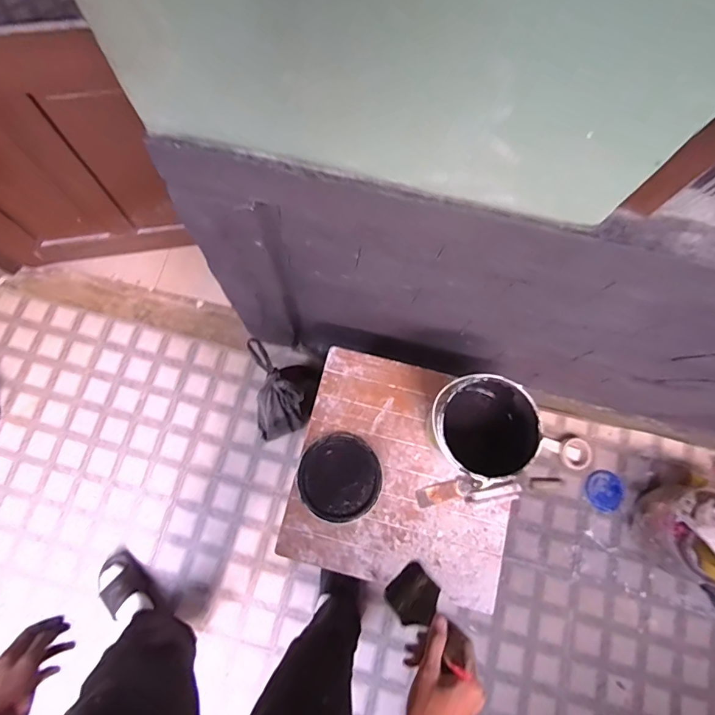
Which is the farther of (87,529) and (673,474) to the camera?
(673,474)

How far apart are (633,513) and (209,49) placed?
5.118 feet

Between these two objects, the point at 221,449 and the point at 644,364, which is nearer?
the point at 644,364

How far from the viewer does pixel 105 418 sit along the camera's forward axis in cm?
141.6

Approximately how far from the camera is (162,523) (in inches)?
53.74

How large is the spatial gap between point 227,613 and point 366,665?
42.1cm

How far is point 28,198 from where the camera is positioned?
1.329 metres

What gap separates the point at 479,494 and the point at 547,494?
1.931 feet

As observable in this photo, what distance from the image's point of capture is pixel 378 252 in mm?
775

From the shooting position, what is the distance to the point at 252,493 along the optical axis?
4.560 ft

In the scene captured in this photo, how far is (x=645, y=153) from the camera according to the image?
17.69 inches

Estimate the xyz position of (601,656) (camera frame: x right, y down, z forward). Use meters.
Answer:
(0.694, 0.853, 1.352)

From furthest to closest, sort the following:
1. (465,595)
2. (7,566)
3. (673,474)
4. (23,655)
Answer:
(673,474), (7,566), (465,595), (23,655)

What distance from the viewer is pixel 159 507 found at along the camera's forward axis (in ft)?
4.515

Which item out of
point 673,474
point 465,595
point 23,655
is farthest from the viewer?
point 673,474

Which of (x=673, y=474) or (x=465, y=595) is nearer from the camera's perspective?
(x=465, y=595)

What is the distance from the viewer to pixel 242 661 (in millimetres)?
1285

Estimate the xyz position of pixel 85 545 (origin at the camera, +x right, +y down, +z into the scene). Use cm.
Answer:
(-80.7, 55.5, 133.3)

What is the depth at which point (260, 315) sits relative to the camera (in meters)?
1.164

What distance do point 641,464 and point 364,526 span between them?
1.007 m

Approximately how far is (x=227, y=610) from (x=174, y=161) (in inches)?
48.80

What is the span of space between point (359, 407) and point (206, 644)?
0.875m

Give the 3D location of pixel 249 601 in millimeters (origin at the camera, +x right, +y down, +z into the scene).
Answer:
(-316, 706, 1330)
